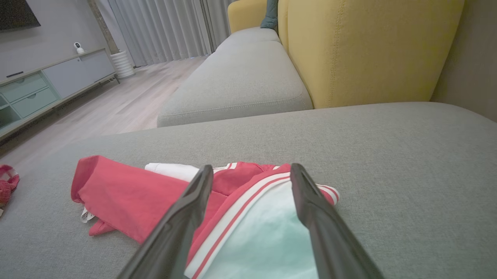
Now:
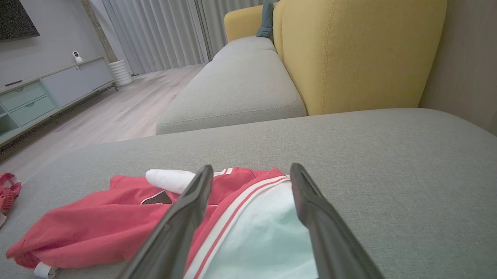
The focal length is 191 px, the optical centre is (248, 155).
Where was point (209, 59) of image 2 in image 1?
[212, 51]
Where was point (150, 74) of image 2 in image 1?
[152, 66]
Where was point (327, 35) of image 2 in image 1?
[337, 23]
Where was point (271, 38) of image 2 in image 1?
[275, 29]
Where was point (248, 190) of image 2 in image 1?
[255, 186]
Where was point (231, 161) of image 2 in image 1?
[235, 156]
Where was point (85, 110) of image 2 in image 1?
[87, 102]
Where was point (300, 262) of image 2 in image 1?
[309, 266]
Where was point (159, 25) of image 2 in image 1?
[161, 16]
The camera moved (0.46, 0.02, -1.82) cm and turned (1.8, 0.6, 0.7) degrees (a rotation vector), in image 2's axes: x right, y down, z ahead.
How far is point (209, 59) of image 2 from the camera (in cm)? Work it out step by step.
In image 1: (212, 51)
Lens distortion: small
With the camera's turn undone = (212, 51) rotated by (-1.8, -0.6, -0.7) degrees = (209, 59)
Parallax in x = 209 − 209 = 0 px, too small to triangulate
Depth by eye ≈ 355.7 cm
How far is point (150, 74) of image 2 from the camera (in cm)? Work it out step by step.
In image 1: (152, 66)
Lens distortion: small
With the camera's turn undone = (152, 66) rotated by (-1.8, -0.6, -0.7) degrees = (150, 74)
Parallax in x = 150 − 150 = 0 px, too small to triangulate
Depth by eye ≈ 356.1 cm
